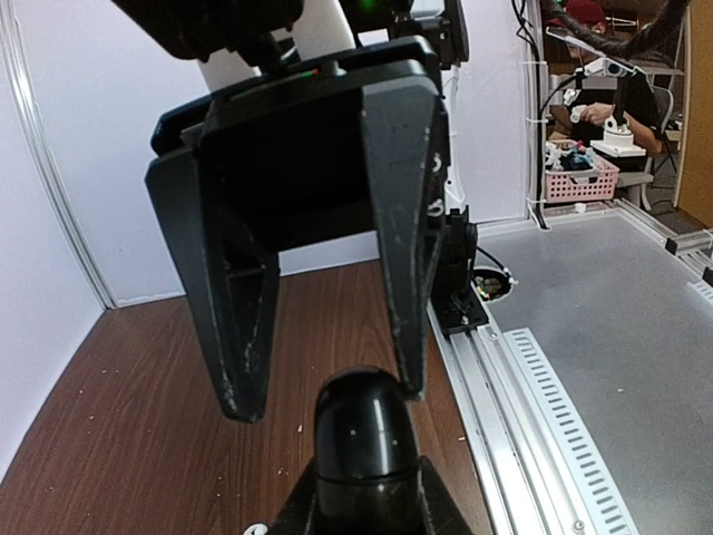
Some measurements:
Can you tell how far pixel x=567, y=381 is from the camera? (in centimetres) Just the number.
39.4
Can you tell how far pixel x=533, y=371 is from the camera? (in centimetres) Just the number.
42.0
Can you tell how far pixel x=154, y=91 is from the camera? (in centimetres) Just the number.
57.0
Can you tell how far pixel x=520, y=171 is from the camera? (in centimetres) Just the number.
70.7
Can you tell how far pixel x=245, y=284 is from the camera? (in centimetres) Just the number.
12.6
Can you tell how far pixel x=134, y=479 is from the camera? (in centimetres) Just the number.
35.9
